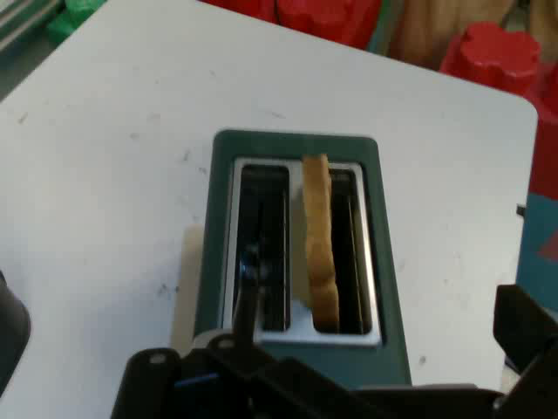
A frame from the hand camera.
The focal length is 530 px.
The slice at (321,245) lies at a distance from the spot at pixel (112,245) of about 28.6 cm.
The 3D distance between the spot at pixel (27,388) and the spot at pixel (268,84) comes to 41.9 cm.
Relative to the camera, the spot at pixel (27,388) sits at a depth of 42.5 cm.
From the viewpoint of this photo, the slice at (321,245) is 28.4 cm away.
As the crow flies, the spot at pixel (350,167) to the spot at pixel (86,244) is 27.4 cm.
Between the spot at pixel (268,84) and the spot at pixel (112,245), the nearer to the camera turns out to be the spot at pixel (112,245).
Checking the spot at pixel (86,244) against the spot at pixel (179,133), the one with less depth is the spot at pixel (86,244).
